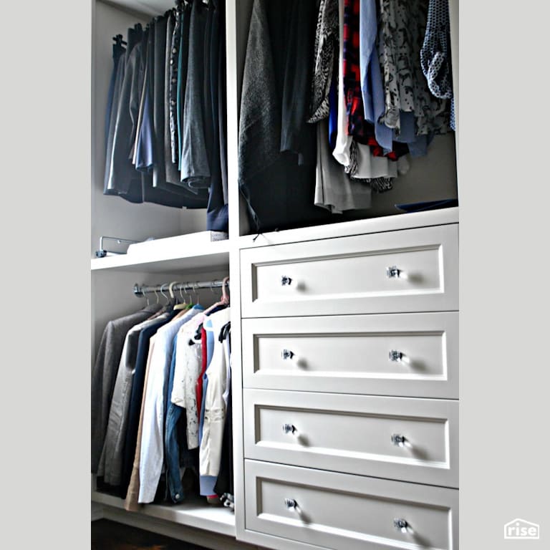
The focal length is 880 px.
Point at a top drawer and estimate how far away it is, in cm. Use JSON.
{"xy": [354, 275], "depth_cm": 269.7}
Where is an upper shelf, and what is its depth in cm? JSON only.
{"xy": [168, 256], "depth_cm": 323.5}
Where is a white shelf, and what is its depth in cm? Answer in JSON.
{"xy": [352, 228], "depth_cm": 269.7}
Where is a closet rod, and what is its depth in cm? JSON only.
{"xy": [178, 286], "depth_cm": 347.2}
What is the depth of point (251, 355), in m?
2.890
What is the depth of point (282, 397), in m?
2.811
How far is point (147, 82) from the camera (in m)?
3.474
